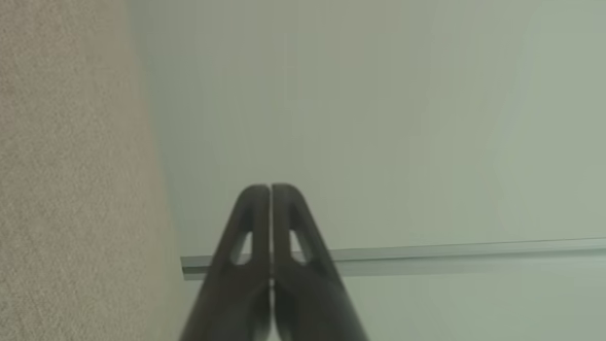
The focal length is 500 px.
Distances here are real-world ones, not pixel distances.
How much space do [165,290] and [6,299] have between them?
25.4cm

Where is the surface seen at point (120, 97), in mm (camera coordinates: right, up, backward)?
(-139, 56, -381)

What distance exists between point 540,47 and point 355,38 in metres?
0.280

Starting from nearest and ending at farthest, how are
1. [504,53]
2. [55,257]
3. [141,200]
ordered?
[55,257] < [141,200] < [504,53]

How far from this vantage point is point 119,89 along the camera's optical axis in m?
0.383

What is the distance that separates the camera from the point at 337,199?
90.9cm

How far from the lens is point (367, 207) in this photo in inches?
36.25

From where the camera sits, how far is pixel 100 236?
32.0 centimetres

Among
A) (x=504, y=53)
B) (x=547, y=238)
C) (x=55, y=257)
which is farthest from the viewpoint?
(x=547, y=238)

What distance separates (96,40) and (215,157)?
1.707 ft

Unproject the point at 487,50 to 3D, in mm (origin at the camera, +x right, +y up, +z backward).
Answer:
(279, 182, -777)

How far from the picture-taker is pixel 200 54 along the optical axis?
76.5 centimetres

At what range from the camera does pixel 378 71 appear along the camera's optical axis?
31.13 inches

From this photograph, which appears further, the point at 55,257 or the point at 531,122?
the point at 531,122

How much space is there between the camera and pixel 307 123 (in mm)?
831

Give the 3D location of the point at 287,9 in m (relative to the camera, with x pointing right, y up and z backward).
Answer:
(-0.022, 0.235, -0.737)

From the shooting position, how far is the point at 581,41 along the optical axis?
2.520 feet

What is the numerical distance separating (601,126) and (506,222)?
226 millimetres

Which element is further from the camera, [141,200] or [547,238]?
[547,238]

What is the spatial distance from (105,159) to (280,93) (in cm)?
49.0

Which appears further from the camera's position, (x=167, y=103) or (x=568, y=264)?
(x=568, y=264)

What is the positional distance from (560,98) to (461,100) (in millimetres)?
155

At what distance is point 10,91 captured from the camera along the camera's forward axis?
0.746 ft
